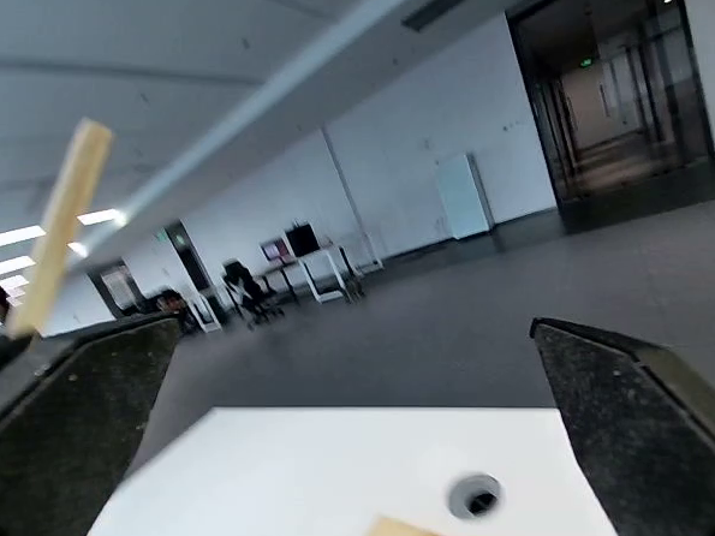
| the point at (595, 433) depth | 0.07 metres |
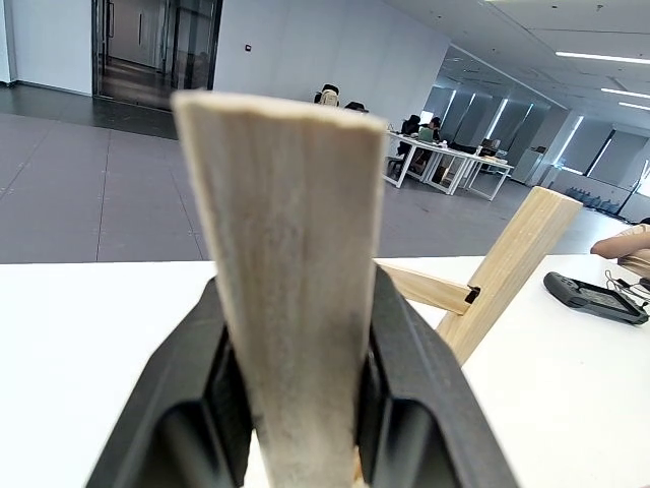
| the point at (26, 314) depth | 0.29 metres |
